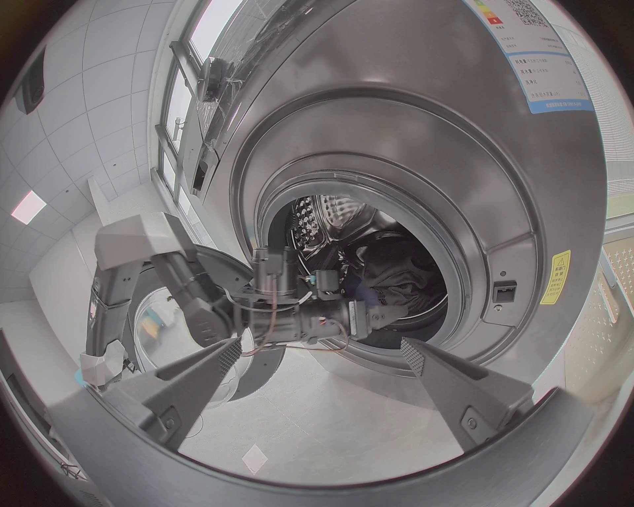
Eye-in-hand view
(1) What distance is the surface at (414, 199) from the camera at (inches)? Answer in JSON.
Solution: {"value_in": 4.7}
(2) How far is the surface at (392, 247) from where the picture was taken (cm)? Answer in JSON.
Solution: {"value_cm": 34.8}
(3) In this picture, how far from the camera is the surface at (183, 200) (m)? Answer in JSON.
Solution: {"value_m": 2.599}
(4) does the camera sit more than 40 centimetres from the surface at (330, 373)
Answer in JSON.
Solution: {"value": true}
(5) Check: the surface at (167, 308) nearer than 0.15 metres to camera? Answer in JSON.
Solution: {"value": false}
